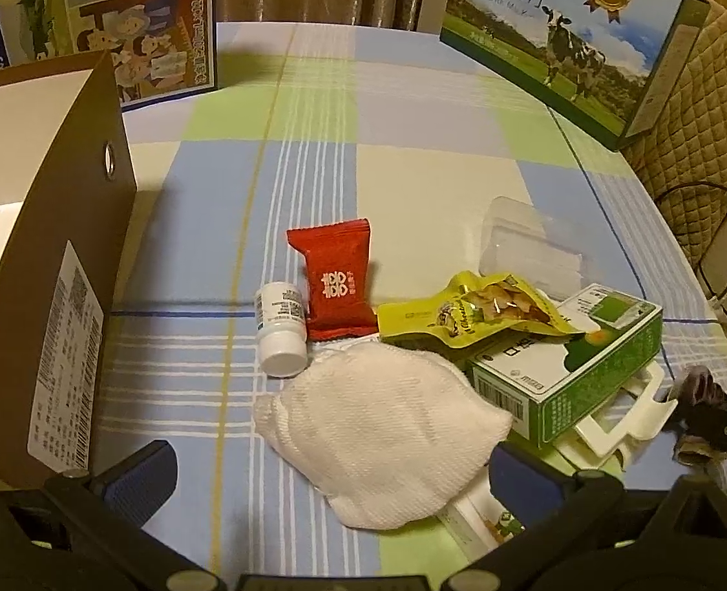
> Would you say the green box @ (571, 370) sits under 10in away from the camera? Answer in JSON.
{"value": true}
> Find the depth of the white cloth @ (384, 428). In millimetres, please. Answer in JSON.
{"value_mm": 179}
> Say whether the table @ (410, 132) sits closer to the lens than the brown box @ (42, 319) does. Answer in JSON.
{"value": false}
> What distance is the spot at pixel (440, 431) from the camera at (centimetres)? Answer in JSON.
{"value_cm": 17.8}
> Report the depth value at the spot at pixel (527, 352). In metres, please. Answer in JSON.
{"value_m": 0.238}
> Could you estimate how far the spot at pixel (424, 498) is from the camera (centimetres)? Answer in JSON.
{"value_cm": 18.4}
